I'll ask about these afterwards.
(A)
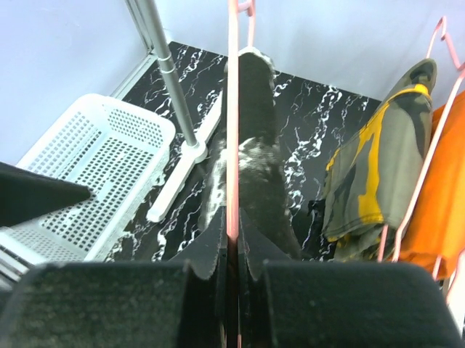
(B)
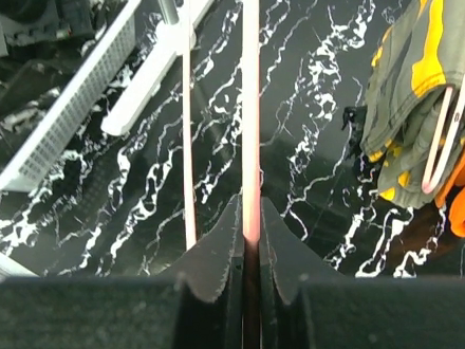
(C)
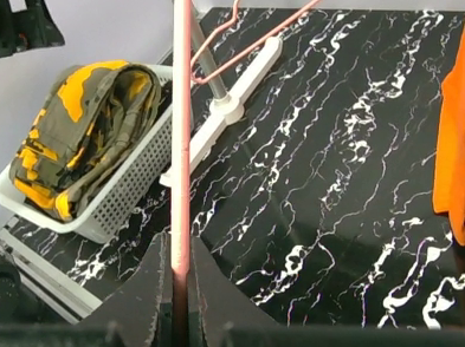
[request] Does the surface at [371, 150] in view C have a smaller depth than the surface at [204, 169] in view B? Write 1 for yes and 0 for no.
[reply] 0
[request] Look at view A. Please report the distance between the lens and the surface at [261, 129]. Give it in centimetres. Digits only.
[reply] 21
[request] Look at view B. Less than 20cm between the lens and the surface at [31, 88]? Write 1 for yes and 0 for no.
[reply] 0
